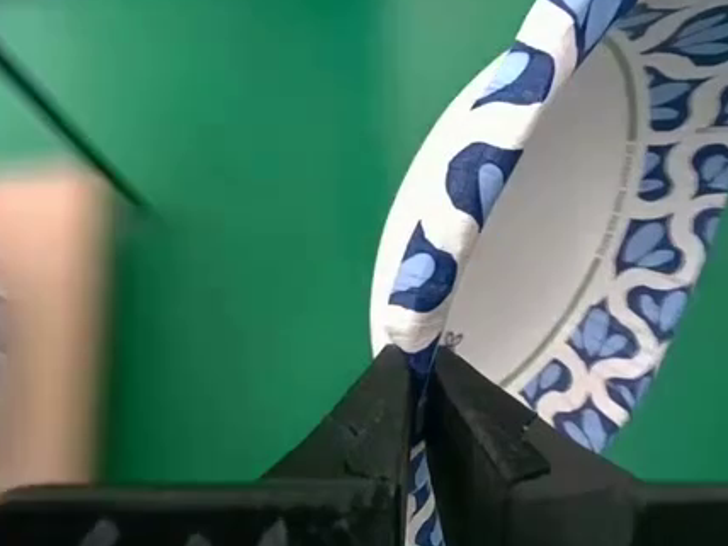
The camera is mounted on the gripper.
<question>What's the range from the camera to the surface at (x=208, y=449)?</question>
<answer>297 millimetres</answer>
<question>The surface at (x=453, y=28) — depth?</question>
<answer>378 millimetres</answer>
<question>Need the farther of the surface at (x=657, y=541) and the surface at (x=403, y=170) from the camera.</question>
<answer>the surface at (x=403, y=170)</answer>
<question>Distance, the surface at (x=456, y=131) to the surface at (x=153, y=237)?</question>
<answer>284 millimetres</answer>
<question>Could you figure out which of the surface at (x=259, y=465) and the surface at (x=456, y=131) is farther away?</question>
<answer>the surface at (x=259, y=465)</answer>
